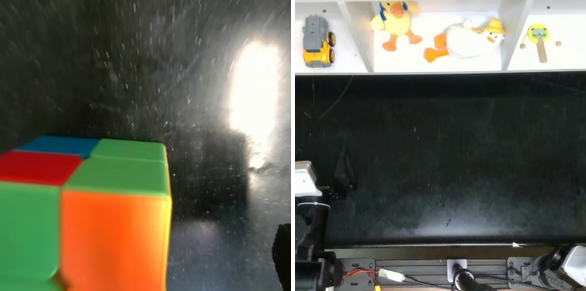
Input: In the gripper frame, what is the left/right and up/down move toward the colour cube located at <69, 221>? Give it in millimetres. Count right and down as positive.
Output: -17, -25
